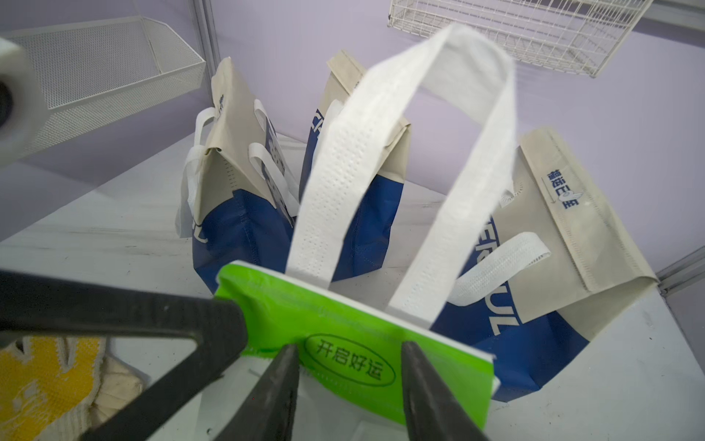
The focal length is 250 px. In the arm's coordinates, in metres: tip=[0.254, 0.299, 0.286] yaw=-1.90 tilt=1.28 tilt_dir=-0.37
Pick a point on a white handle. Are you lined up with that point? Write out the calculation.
White handle: at (522, 251)
Going straight down, the gripper lands at: (349, 356)
Error right in the image: about 0.156 m
Error up in the image: about 0.101 m
Image right, in the arm's axes = (cos(yaw), sin(yaw)) = (cos(-1.90), sin(-1.90)) = (-0.323, -0.946)
Image up, in the arm's axes = (-sin(yaw), cos(yaw)) = (0.946, -0.323)
Move = error right * image right + error up * image up = 0.156 * (-0.323, -0.946) + 0.101 * (0.946, -0.323) = (0.045, -0.180) m
Target = tip + move = (0.254, 0.299) + (0.045, -0.180) = (0.299, 0.119) m
Length of the move = sqrt(0.045^2 + (-0.180)^2) = 0.186 m
Lined up (within 0.02 m)? 0.186 >= 0.02, so no
